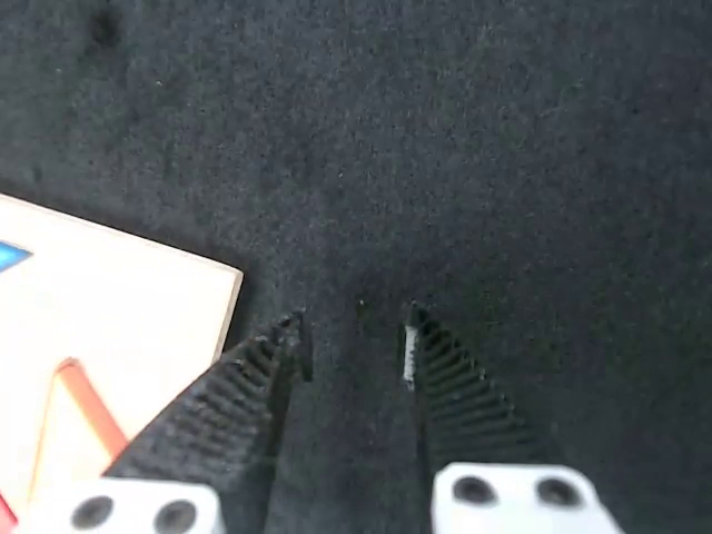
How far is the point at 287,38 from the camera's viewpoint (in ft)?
0.44

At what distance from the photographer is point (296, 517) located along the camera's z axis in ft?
0.48

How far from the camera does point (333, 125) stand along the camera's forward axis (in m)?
0.14

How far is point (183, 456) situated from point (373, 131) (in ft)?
0.30

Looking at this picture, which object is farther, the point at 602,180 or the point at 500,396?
the point at 602,180

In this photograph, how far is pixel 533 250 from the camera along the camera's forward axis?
0.14 meters

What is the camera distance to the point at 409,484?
0.475ft

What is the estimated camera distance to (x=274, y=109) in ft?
0.44

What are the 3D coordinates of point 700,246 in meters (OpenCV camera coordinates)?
(0.094, -0.003, 0.136)

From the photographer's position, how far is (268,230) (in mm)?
139

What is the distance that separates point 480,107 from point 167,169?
8.5 cm

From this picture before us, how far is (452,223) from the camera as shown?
0.14 metres

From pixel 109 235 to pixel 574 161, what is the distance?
127 millimetres

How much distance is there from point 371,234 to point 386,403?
0.158 ft

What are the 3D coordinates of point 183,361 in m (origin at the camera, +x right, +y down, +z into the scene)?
(-0.047, 0.028, 0.141)

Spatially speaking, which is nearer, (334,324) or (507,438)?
(507,438)

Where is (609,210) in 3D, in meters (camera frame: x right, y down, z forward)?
(0.069, -0.013, 0.136)

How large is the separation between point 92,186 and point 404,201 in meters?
0.09

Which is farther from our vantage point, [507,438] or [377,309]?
[377,309]

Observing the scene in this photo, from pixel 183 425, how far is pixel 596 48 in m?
0.13

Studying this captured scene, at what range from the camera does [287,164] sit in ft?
0.45
